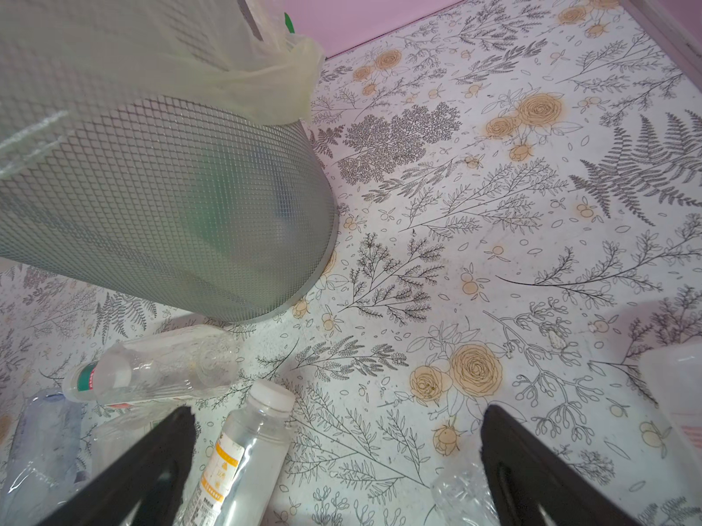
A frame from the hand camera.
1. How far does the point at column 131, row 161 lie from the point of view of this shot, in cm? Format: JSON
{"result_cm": 13.7}
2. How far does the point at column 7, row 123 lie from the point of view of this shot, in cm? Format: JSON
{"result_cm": 9.8}
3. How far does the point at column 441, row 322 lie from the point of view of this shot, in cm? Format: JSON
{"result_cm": 27.4}
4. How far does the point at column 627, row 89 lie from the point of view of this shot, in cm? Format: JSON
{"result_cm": 30.6}
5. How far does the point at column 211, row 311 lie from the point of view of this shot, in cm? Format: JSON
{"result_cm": 27.9}
